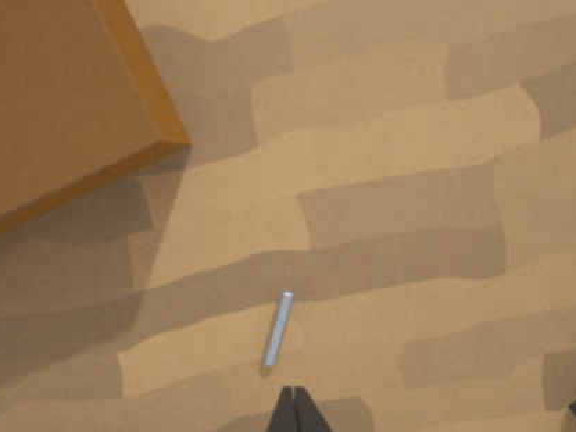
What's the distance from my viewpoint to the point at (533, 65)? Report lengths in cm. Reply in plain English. Around 25.9 centimetres.
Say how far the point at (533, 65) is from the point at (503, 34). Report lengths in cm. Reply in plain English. roughly 2.5 centimetres
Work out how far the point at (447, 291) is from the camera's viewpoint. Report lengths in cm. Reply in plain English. Depth: 27.6 centimetres.
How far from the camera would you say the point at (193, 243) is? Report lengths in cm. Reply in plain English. About 26.6 centimetres.
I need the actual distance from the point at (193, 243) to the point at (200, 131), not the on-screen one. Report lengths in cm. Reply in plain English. It comes to 6.5 centimetres.
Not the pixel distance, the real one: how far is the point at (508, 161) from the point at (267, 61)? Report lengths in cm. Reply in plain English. About 14.9 centimetres apart.
